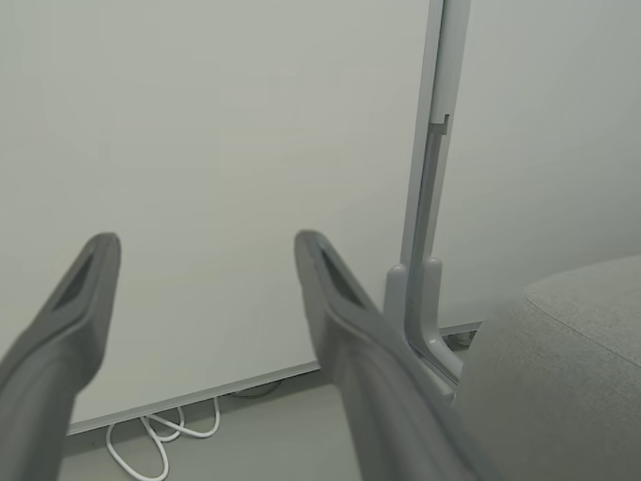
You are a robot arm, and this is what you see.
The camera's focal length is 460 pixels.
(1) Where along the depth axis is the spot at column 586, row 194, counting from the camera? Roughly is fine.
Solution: 107 centimeters
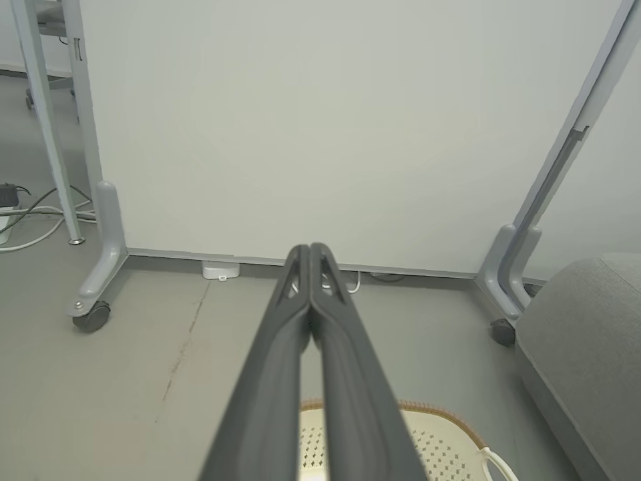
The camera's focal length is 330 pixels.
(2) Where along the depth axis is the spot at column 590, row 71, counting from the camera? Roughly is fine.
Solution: 64 centimeters
